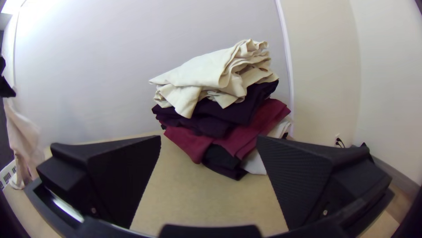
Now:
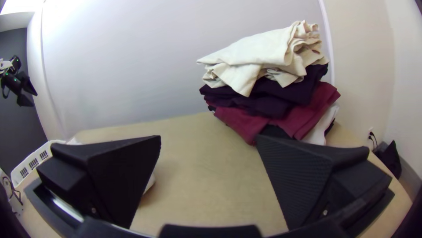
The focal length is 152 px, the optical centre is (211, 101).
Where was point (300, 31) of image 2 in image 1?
[243, 51]
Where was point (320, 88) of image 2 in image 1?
[266, 106]
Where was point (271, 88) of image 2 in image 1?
[212, 109]
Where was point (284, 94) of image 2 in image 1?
[224, 114]
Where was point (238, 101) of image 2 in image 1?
[184, 121]
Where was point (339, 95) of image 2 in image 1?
[289, 111]
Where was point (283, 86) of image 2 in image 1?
[223, 107]
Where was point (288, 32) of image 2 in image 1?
[229, 53]
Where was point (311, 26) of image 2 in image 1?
[258, 44]
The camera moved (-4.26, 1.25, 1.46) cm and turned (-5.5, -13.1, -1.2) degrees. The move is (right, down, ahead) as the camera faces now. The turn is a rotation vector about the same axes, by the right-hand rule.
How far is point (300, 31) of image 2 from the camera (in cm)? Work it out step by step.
Match in image 1: (243, 51)
Lens distortion: too large to triangulate
Estimated depth ≈ 20.6 cm
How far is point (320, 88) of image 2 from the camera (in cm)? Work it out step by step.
Match in image 1: (266, 106)
Lens distortion: too large to triangulate
Estimated depth ≈ 23.8 cm
